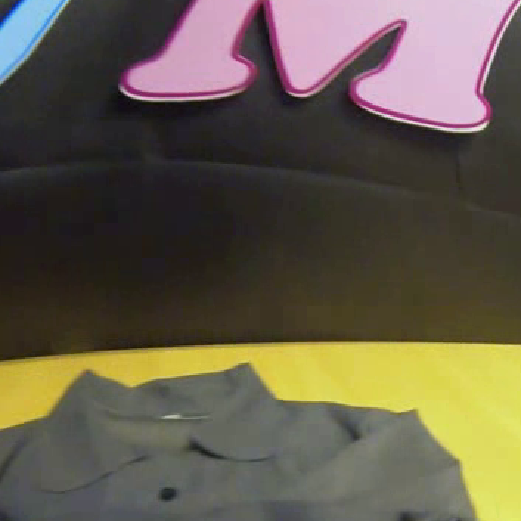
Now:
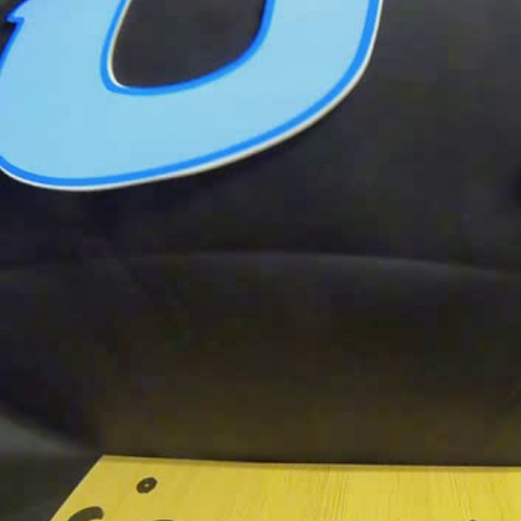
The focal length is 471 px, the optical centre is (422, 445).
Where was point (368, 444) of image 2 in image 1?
[37, 337]
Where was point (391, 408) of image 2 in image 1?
[45, 297]
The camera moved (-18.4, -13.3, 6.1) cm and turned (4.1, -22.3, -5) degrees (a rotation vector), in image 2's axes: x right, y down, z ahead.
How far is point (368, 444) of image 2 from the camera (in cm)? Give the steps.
Same point in image 1: (37, 337)
Lens distortion: too large to triangulate
Depth ≈ 46.4 cm
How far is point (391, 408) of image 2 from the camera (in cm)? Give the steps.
Same point in image 1: (45, 297)
Lens distortion: too large to triangulate
Depth ≈ 42.1 cm
